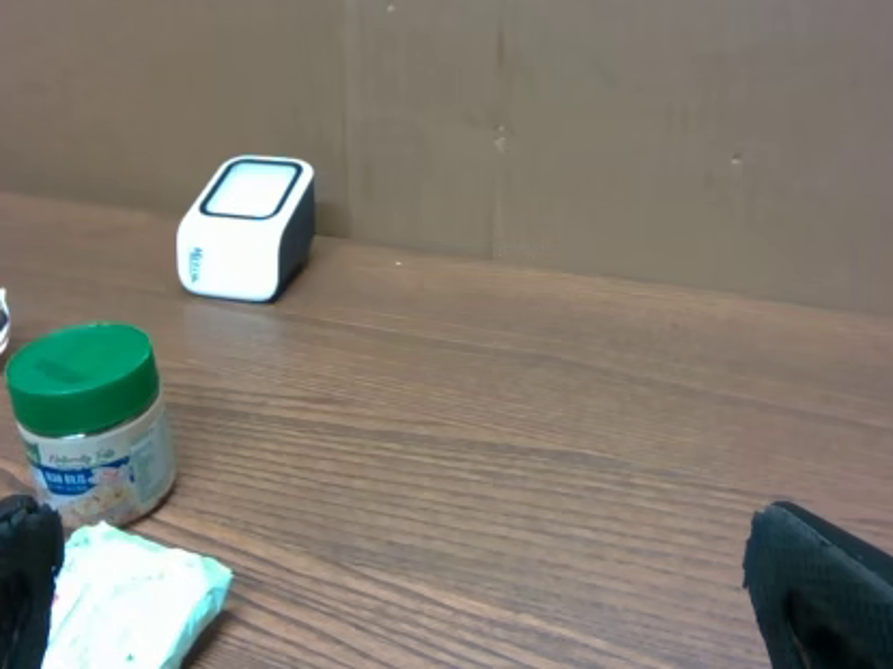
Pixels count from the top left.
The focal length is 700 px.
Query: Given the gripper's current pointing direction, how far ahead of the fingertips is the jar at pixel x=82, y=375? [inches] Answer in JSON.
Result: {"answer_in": 7.8}
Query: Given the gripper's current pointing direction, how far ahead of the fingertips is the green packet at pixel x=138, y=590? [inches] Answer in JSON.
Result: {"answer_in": 4.9}
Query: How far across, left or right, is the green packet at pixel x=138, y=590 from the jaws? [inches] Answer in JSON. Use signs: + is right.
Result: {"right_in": -4.3}
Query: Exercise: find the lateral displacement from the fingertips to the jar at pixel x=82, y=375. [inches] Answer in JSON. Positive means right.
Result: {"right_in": -6.1}
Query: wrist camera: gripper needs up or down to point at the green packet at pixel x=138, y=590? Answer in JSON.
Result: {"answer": "down"}
